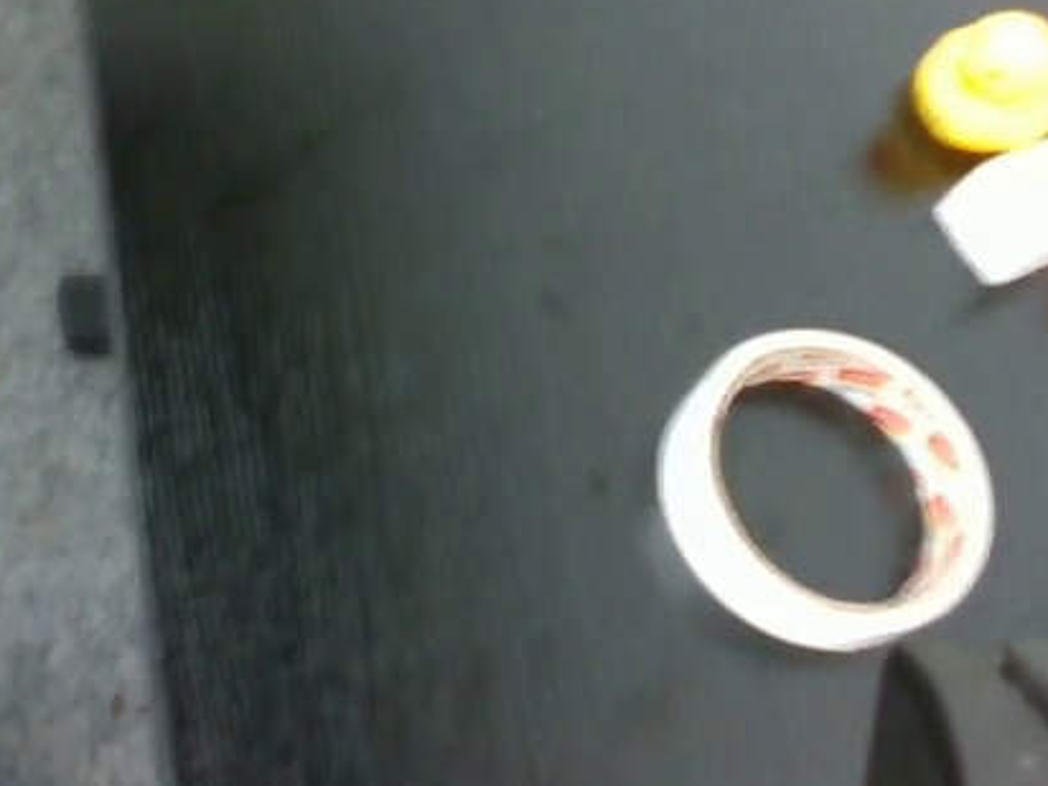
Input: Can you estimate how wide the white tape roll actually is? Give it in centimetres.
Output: About 9.1 cm, judging by the image.
